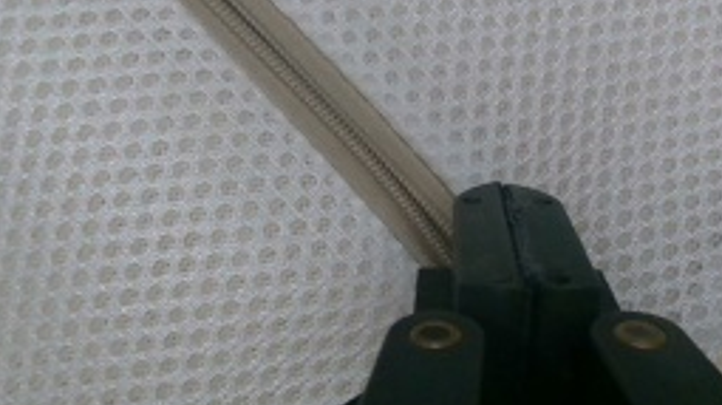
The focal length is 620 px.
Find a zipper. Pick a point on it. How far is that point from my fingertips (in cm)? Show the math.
Where the fingertips would meet: at (497, 236), depth ≈ 11.2 cm
Zipper: at (261, 38), depth ≈ 11.8 cm
Ahead = object depth - fingertip depth = 11.8 - 11.2 = 0.6 cm
Right of the fingertips ≈ -4.5 cm
Down from the fingertips ≈ -3.8 cm
Straight-line distance = √(ahead² + right² + down²) = √(0.6² + (-4.5)² + (-3.8)²) = 5.9 cm
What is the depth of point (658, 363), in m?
0.06
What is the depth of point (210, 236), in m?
0.11
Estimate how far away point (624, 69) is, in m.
0.12
